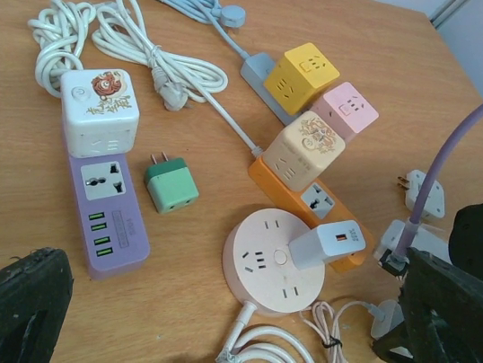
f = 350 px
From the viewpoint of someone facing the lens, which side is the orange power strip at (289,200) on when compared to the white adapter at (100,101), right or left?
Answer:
left
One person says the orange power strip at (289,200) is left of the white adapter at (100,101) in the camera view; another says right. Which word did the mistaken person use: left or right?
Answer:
left
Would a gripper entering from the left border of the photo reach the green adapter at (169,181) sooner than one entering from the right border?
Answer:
yes
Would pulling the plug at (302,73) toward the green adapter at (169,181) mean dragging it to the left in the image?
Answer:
yes
